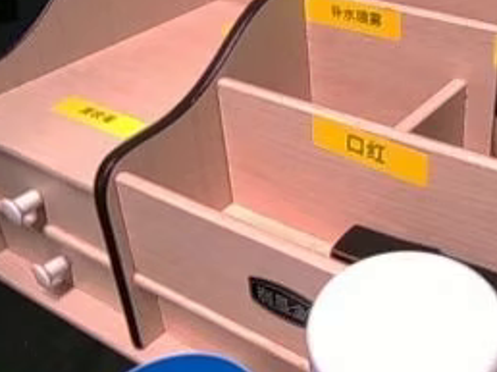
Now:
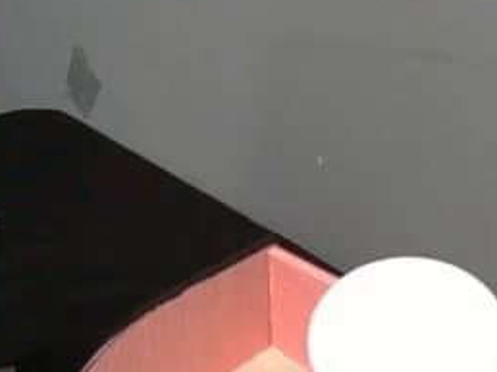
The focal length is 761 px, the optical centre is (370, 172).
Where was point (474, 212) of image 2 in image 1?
out of view
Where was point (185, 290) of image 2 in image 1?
out of view
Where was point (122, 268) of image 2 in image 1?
hidden
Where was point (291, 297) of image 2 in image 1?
out of view
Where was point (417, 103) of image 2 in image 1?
out of view
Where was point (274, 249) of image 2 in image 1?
out of view
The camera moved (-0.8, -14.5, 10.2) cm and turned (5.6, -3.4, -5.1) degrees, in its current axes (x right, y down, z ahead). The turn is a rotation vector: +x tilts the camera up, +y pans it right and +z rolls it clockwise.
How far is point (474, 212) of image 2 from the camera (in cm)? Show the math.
Match in image 1: out of view, so can't triangulate
Depth ~ 46.7 cm
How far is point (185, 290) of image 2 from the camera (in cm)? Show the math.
Match in image 1: out of view, so can't triangulate
Depth ~ 30.3 cm
